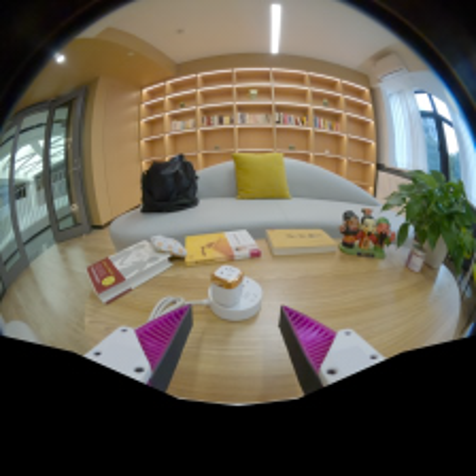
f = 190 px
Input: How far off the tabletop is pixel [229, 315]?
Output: 1.6cm.
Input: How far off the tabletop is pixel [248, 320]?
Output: 0.0cm.
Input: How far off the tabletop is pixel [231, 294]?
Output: 6.1cm.
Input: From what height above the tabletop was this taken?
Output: 25.9cm.
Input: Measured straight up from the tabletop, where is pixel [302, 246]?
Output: 2.3cm.
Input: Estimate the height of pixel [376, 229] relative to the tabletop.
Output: 7.9cm.
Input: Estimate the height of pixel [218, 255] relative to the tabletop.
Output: 1.6cm.
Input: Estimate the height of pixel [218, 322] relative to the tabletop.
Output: 0.0cm.
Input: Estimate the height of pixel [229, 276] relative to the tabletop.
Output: 8.9cm.
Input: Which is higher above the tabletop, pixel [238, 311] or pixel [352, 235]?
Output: Pixel [352, 235].
